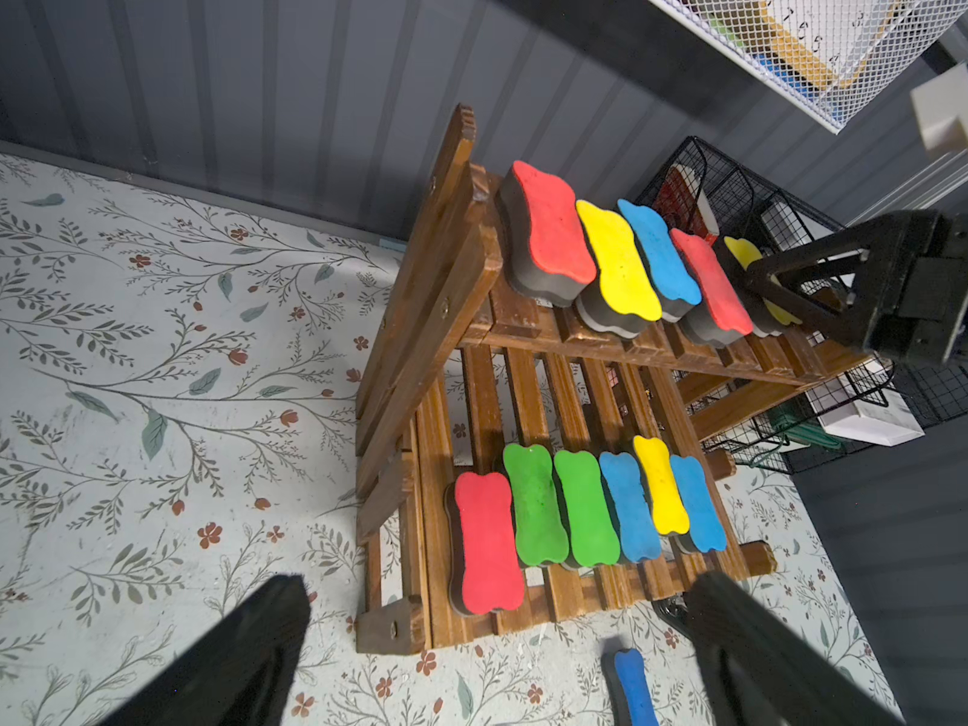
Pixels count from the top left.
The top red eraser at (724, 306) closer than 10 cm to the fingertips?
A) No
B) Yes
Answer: A)
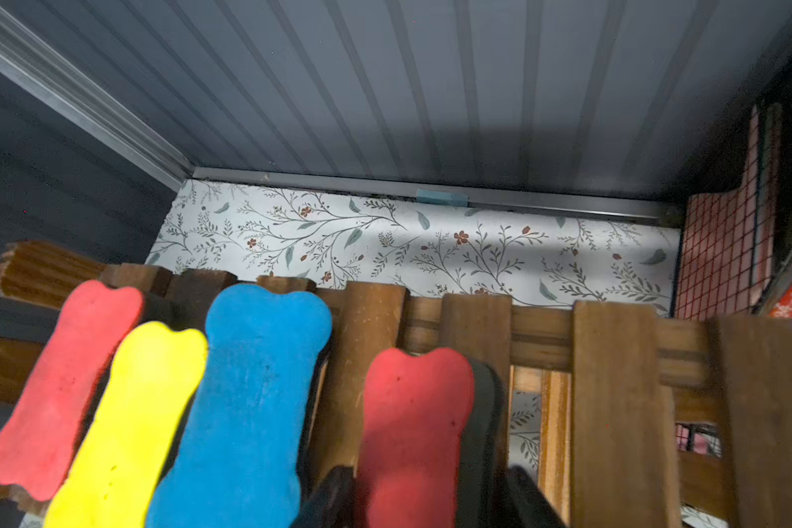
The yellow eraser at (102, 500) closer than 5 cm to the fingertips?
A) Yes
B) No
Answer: B)
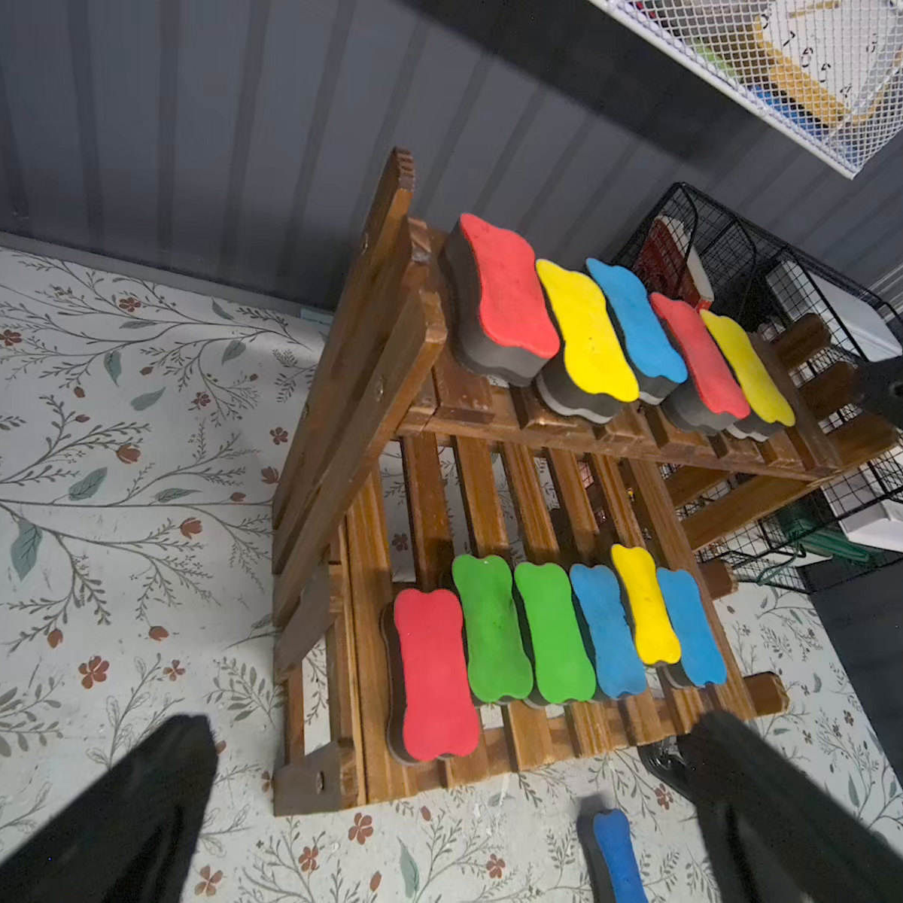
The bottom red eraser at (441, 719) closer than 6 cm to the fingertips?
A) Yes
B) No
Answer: B)
